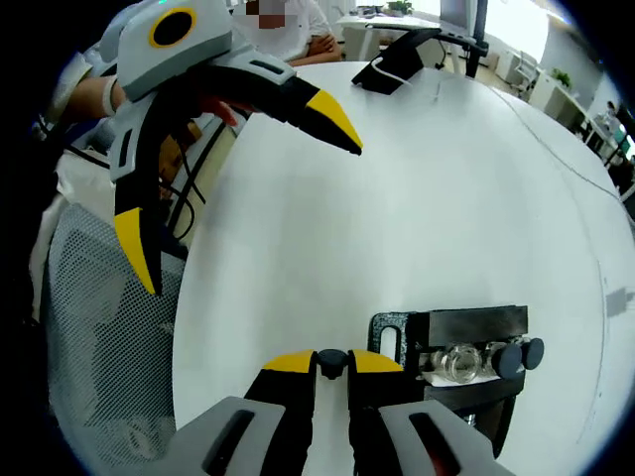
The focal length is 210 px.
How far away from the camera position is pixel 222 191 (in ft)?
0.68

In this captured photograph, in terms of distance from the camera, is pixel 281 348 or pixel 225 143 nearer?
pixel 281 348

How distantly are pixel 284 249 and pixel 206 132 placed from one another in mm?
1800

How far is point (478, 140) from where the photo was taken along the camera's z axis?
0.654 ft

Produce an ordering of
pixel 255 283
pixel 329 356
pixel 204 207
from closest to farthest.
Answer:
1. pixel 329 356
2. pixel 255 283
3. pixel 204 207

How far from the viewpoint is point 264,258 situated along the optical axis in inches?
6.76

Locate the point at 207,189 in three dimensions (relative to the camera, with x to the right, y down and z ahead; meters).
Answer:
(-0.815, -0.419, 1.206)

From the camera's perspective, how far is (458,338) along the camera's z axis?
0.09 meters

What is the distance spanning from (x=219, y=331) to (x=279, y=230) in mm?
103

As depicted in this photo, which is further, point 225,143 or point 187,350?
point 225,143

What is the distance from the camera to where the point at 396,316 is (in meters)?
0.14

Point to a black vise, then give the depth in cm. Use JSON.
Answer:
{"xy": [466, 325], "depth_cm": 9.4}

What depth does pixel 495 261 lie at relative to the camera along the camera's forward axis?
0.14 metres

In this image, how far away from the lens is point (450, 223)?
0.16 metres

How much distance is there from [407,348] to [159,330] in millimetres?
239

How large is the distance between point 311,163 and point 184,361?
0.24 metres

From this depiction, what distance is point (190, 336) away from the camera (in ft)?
0.50

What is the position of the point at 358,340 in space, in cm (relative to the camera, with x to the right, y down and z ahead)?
(2.1, 6.3, 14.0)

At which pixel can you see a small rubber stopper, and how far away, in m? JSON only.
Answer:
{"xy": [330, 357], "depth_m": 0.113}
